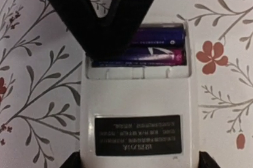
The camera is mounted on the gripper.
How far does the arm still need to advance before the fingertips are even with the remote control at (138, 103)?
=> about 9 mm
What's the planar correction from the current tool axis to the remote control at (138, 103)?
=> 1 mm to the left and 31 mm up
